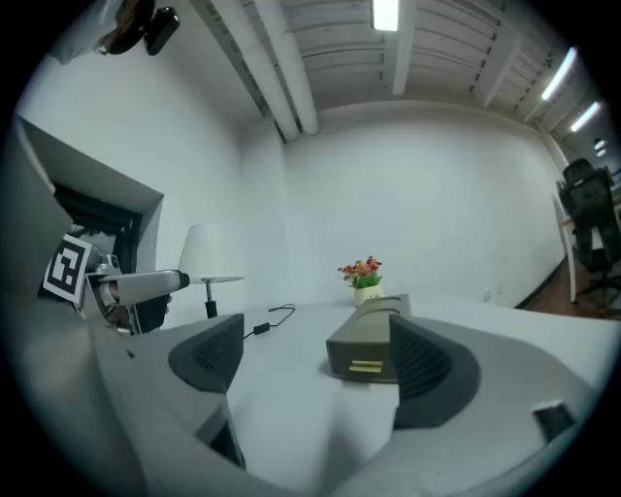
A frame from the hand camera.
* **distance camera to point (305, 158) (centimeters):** 133
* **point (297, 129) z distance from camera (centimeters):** 135
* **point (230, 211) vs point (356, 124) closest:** point (230, 211)
